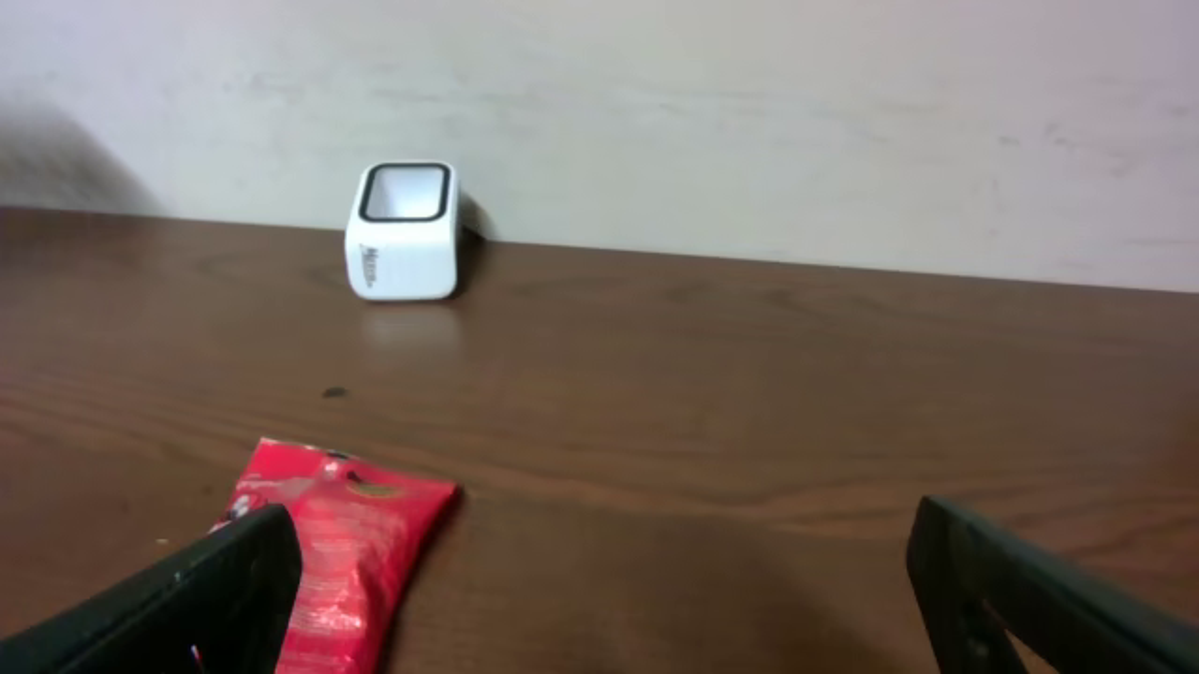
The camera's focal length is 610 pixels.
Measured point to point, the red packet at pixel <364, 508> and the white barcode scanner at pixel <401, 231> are 266 millimetres apart.
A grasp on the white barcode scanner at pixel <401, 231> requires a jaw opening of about 86 millimetres.
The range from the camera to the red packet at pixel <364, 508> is 271 millimetres.
